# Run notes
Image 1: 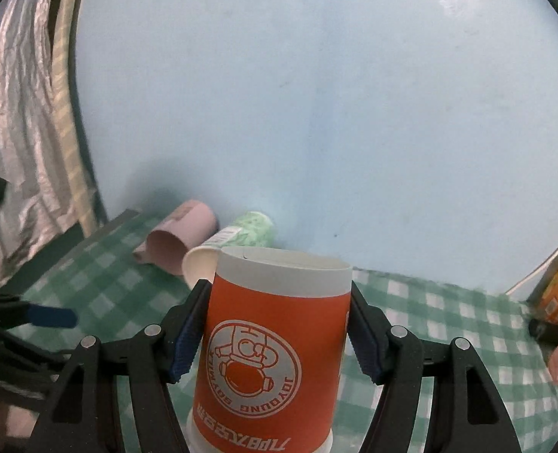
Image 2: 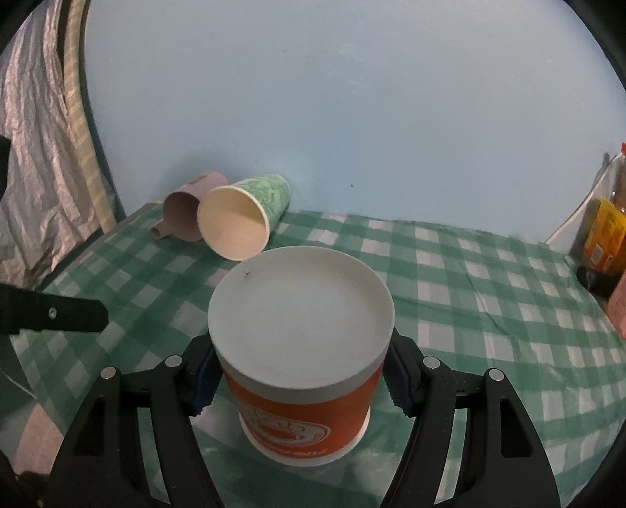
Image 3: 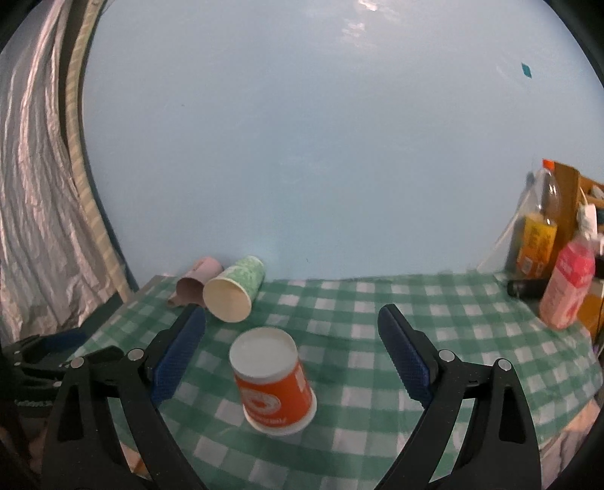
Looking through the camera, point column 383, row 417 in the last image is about 18.9 centimeters away.
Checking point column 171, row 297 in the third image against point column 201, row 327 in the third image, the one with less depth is point column 201, row 327 in the third image.
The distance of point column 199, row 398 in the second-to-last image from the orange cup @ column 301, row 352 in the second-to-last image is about 3.8 centimeters.
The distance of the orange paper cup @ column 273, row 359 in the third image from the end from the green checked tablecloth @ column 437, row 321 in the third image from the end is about 30.1 centimeters.
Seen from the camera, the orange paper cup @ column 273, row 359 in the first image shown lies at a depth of 7.2 centimeters.
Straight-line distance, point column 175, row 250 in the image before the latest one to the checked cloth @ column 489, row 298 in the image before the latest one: 38.1 centimeters.
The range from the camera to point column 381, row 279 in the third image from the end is 32.5 centimeters.
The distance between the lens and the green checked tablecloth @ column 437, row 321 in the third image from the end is 25.5 centimeters.
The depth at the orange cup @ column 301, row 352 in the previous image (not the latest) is 6.5 centimeters.
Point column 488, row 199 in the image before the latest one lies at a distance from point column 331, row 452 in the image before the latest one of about 36.4 centimeters.
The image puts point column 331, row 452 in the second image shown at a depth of 9.3 centimeters.
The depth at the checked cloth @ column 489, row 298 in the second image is 20.3 centimeters.
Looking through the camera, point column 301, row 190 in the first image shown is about 31.1 centimeters away.
